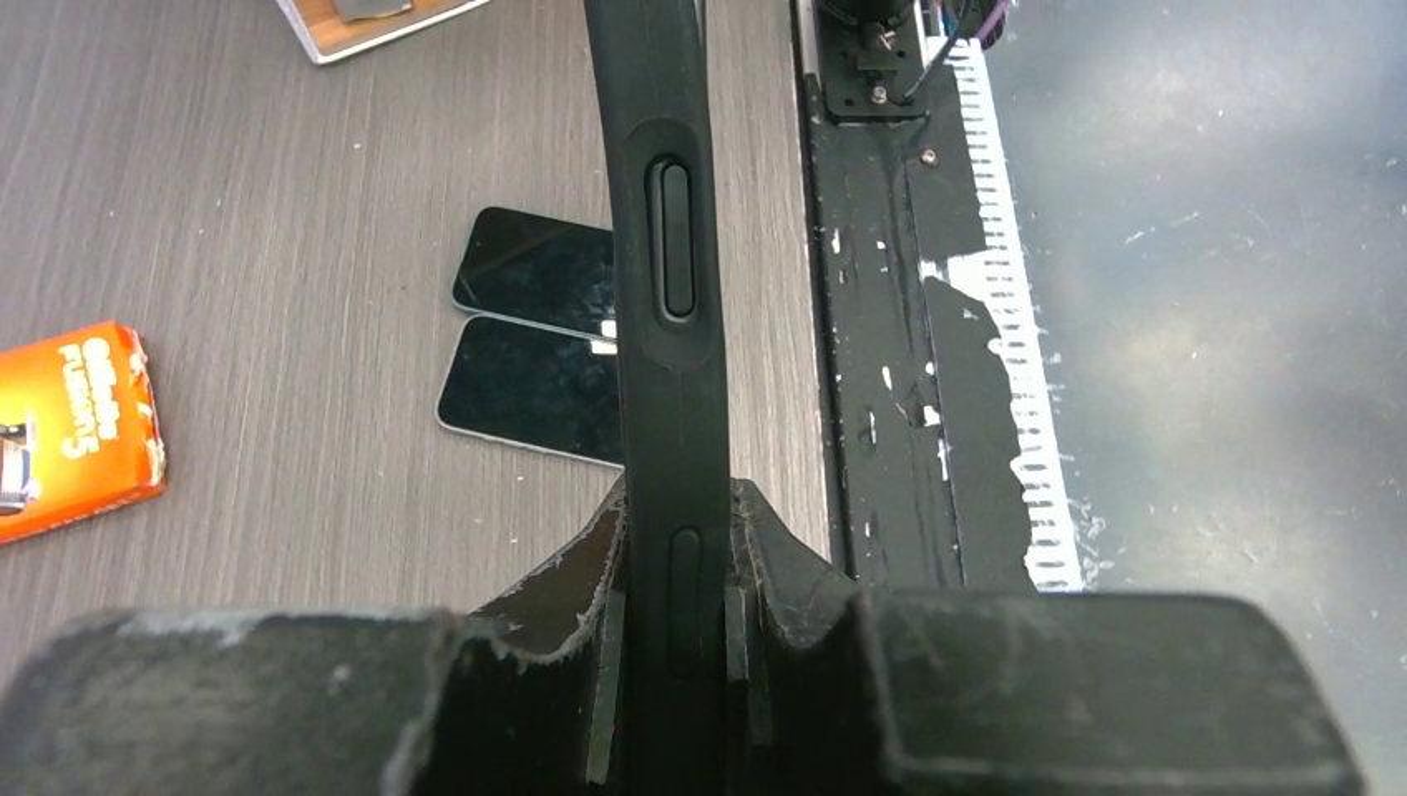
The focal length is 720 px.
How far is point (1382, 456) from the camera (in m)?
0.424
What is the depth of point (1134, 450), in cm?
42.0
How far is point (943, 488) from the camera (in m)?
0.411
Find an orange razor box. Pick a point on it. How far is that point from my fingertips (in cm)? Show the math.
Where the fingertips would meet: at (687, 488), depth ≈ 14.9 cm
Orange razor box: at (80, 435), depth ≈ 38.2 cm
Forward = object depth - fingertip depth = 38.2 - 14.9 = 23.3 cm
Right of the fingertips ≈ -33.2 cm
Down from the fingertips ≈ 0.1 cm
Straight-line distance = √(forward² + right² + down²) = √(23.3² + (-33.2)² + 0.1²) = 40.6 cm
